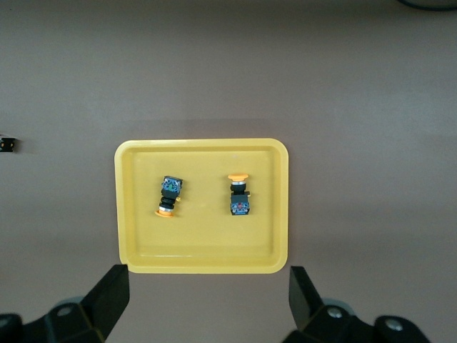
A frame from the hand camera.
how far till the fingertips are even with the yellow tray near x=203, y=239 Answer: Looks like 39.1 cm.
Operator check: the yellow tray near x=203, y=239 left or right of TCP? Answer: Pretty sure it's left.
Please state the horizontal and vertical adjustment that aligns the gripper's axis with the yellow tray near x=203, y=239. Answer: It's 4.0 cm left and 12.4 cm down in the gripper's frame.
